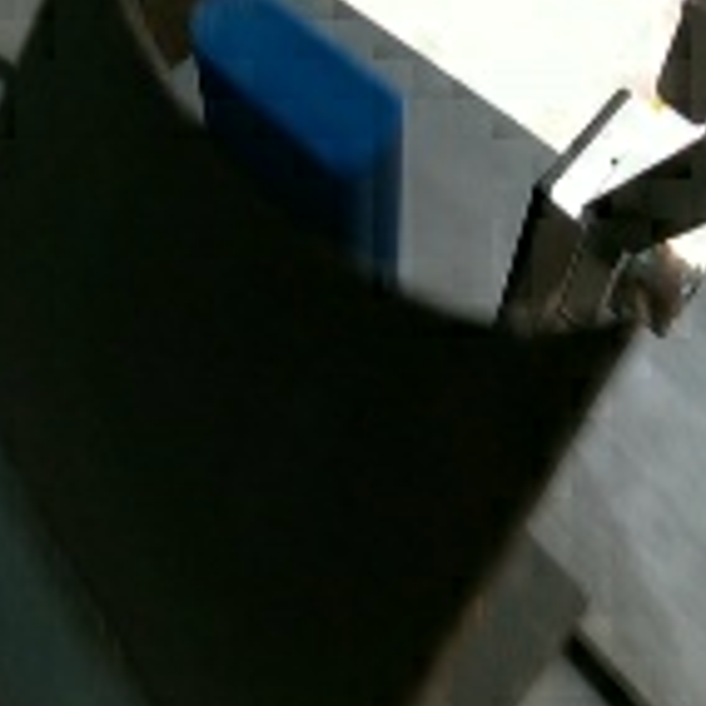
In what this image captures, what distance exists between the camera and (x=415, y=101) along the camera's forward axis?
1.608ft

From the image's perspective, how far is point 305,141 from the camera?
11.2 cm

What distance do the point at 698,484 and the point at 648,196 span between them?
279 mm

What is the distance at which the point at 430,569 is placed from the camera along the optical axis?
10.2 centimetres

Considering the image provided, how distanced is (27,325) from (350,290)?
67mm

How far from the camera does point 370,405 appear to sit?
0.11 m

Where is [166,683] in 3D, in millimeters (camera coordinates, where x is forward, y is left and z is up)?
(117, 28, -38)

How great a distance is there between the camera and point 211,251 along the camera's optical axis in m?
0.12

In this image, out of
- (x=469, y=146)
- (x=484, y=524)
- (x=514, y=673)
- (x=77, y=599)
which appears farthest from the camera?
(x=469, y=146)

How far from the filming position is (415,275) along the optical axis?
0.40 m

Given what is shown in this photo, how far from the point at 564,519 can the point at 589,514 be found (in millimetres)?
11

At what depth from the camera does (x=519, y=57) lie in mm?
590

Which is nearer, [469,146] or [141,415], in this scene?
[141,415]

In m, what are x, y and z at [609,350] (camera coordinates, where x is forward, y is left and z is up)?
(0.095, -0.030, 0.000)

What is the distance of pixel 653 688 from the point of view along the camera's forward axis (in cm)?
29.8

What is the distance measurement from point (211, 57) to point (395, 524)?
6.2 centimetres

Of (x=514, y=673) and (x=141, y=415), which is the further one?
(x=514, y=673)

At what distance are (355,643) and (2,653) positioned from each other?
4.8cm

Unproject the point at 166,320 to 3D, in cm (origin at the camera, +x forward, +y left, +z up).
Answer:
(12.6, 3.1, 0.4)

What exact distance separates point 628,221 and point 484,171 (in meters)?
0.36

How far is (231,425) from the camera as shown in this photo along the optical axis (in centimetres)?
11.8

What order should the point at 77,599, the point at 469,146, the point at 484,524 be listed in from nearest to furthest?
the point at 484,524 → the point at 77,599 → the point at 469,146

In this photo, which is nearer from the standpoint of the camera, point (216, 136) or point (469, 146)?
point (216, 136)
